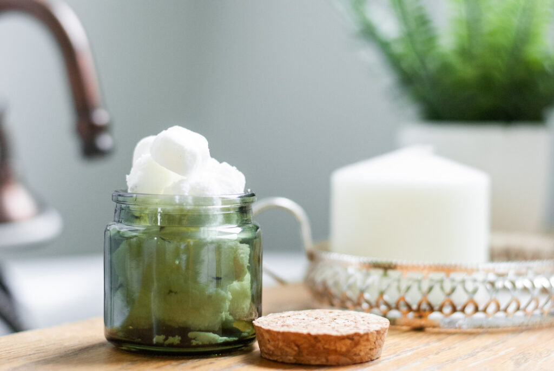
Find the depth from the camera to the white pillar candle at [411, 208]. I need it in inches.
23.2 inches
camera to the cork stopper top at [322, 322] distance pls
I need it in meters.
0.478 meters
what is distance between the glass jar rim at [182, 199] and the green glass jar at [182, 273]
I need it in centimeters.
3.5 centimeters
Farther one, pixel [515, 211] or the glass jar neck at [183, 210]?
pixel [515, 211]
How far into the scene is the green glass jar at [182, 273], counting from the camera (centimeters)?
45.9 centimeters
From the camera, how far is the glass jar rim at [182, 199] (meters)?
0.464 meters
